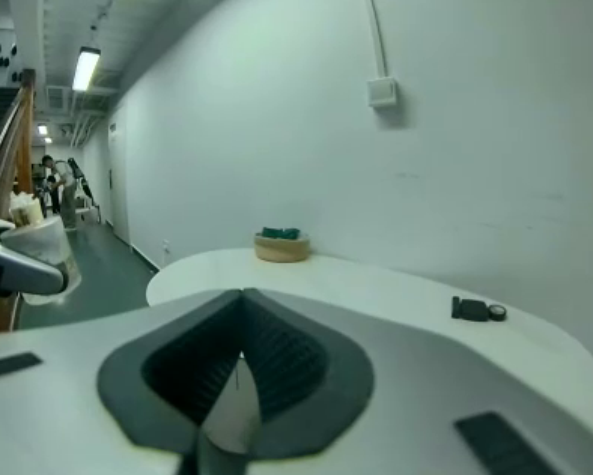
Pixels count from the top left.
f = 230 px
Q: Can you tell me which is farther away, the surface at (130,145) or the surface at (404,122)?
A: surface at (130,145)
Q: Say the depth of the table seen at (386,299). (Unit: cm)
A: 64.3
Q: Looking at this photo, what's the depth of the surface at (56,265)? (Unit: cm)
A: 13.4
